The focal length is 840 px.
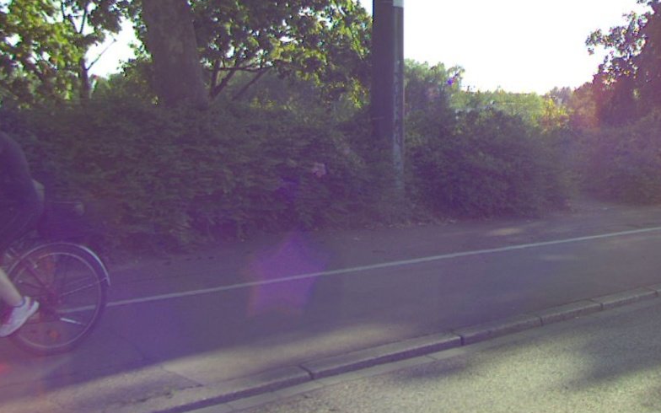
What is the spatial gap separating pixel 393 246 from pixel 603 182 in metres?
7.89

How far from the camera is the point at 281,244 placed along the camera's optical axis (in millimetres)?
8926

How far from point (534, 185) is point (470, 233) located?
274 cm

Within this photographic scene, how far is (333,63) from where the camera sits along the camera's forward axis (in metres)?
15.2

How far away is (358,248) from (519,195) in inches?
170

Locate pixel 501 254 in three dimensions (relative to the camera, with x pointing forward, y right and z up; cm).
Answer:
(874, 178, -47)

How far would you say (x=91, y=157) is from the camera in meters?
8.61

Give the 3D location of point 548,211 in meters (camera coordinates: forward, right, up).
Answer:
(12.31, 3.24, -0.07)

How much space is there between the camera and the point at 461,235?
32.5 ft

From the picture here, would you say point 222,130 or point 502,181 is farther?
point 502,181

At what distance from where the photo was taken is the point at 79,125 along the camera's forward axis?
28.3 ft

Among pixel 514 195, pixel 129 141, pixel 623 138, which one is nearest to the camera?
pixel 129 141

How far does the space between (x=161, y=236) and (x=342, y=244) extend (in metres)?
1.88

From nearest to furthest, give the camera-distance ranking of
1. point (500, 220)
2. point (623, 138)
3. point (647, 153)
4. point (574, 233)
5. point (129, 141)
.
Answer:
point (129, 141) < point (574, 233) < point (500, 220) < point (647, 153) < point (623, 138)

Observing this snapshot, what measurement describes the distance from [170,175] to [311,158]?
1704 mm

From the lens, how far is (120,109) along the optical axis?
29.1 ft

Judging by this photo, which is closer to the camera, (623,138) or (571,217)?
(571,217)

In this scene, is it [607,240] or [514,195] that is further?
[514,195]

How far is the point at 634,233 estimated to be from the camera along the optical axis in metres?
10.3

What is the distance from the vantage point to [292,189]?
9.65m

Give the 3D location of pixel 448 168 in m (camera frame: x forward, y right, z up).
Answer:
(12.09, 1.72, 0.54)

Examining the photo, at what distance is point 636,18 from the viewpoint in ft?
87.3

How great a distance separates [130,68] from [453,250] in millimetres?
4099
